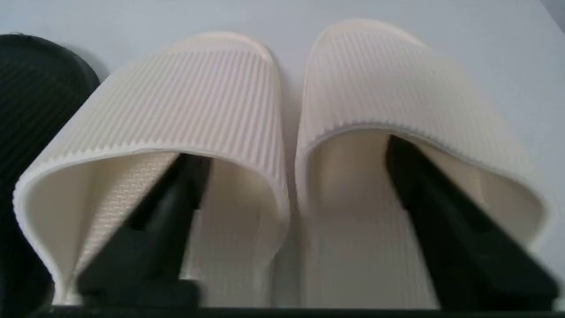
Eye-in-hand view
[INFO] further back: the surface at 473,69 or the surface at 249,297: the surface at 473,69
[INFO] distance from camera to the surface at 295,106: 6.7 inches
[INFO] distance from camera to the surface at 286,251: 6.3 inches
